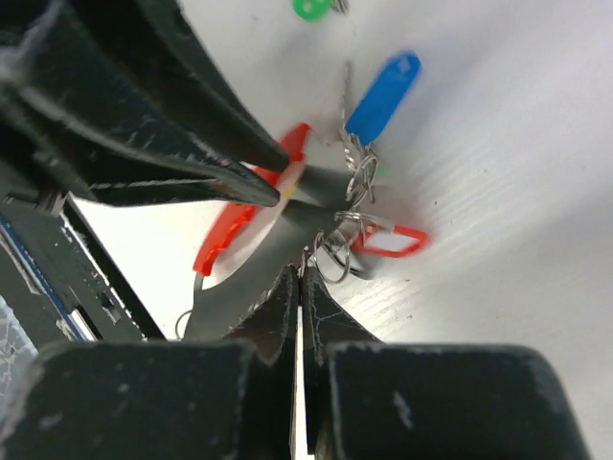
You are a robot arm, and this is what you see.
Input: depth of the spot at (609, 333)
Round it.
Output: About 17 cm.
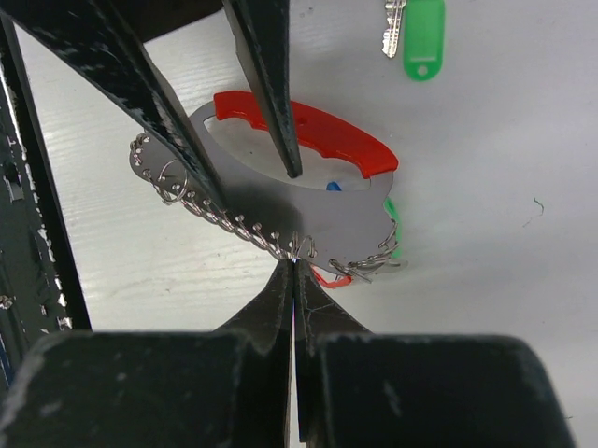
Input: depth of the spot at (379, 317)
Round it.
Output: About 23 cm.
